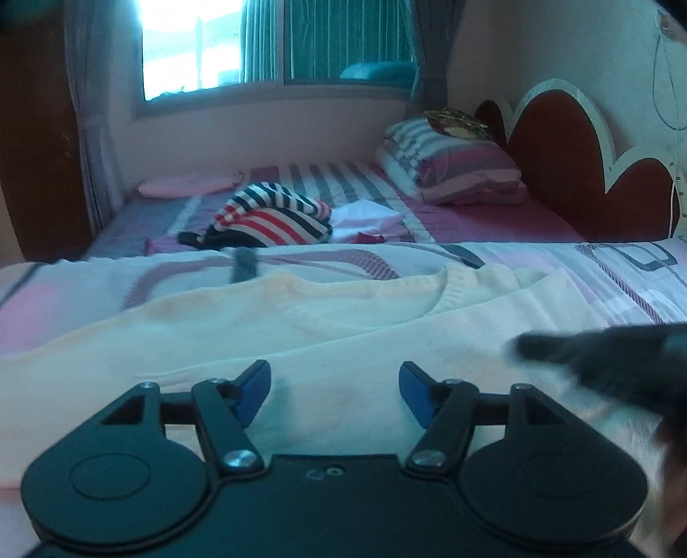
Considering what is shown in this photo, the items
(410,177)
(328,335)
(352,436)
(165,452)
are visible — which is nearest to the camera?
(165,452)

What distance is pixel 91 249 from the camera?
89.2 cm

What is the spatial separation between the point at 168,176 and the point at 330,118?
92.7 centimetres

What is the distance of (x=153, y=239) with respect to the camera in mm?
801

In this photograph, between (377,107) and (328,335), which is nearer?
(328,335)

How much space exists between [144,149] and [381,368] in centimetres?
179.2

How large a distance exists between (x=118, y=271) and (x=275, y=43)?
1632 mm

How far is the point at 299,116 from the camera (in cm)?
148.9

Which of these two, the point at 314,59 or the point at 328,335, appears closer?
the point at 328,335

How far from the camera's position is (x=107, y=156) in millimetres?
1271

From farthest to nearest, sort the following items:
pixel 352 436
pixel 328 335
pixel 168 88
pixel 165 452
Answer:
pixel 168 88, pixel 328 335, pixel 352 436, pixel 165 452

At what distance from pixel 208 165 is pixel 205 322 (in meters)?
1.58

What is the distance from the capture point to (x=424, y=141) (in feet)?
3.97

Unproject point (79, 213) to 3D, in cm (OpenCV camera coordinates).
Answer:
(-149.6, -46.0, 137.6)

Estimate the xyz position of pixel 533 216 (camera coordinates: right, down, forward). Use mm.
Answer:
(810, -311, 1106)

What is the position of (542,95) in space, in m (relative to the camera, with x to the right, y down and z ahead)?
(0.928, -0.888, 1.003)

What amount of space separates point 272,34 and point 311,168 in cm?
82.1

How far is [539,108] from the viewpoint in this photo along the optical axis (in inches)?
41.51

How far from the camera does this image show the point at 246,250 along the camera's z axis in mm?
323

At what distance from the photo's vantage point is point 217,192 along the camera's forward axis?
1.29 m

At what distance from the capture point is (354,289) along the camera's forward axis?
10.42 inches

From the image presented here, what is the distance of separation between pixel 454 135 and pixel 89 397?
1401 mm

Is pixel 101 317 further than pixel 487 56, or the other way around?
pixel 487 56
